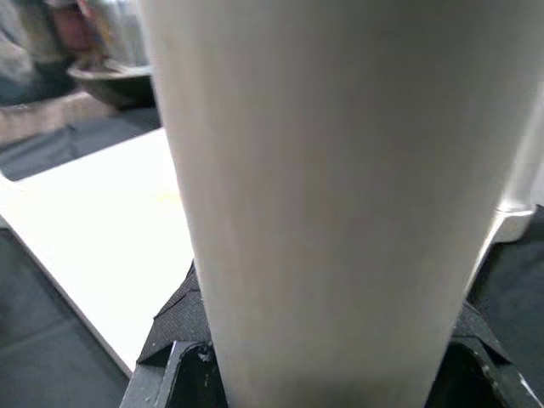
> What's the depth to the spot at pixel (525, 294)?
Roughly 259 millimetres.
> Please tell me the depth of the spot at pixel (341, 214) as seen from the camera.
Maybe 42 millimetres.
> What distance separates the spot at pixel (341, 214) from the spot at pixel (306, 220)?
About 4 millimetres, straight-line.
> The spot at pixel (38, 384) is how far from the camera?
The spot at pixel (38, 384) sits about 233 millimetres away.
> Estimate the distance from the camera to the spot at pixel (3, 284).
It's roughly 312 millimetres from the lens.
